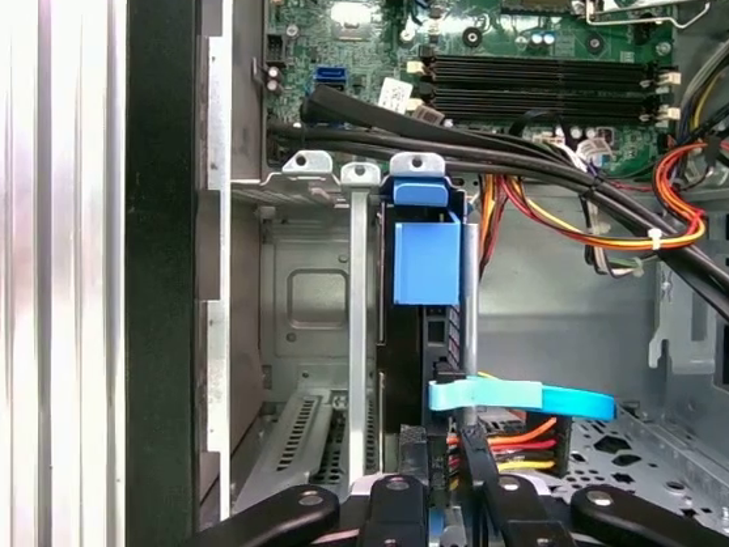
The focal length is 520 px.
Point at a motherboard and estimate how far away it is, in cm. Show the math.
Location: (450, 17)
Edges: (267, 47), (673, 47)
Span in the image = 673 - 267 = 406 px
Physical span ≈ 24.1 cm
Distance from the camera = focal length · physical span / span in the image = 520 · 24.1 / 406 = 30.9 cm
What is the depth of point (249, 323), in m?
0.280
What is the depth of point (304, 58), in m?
0.297
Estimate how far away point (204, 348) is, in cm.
14.9
